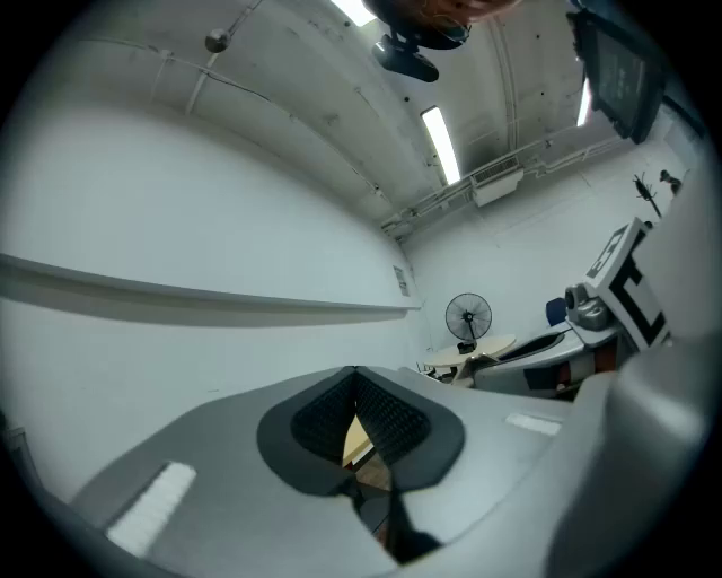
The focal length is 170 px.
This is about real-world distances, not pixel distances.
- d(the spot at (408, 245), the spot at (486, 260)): 1.68 m
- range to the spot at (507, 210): 2.52 m
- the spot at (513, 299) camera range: 2.33 m
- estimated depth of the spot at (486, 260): 2.71 m
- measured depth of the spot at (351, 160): 1.83 m
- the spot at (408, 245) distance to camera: 3.76 m
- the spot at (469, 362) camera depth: 0.15 m
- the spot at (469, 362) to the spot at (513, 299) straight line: 3.35 m
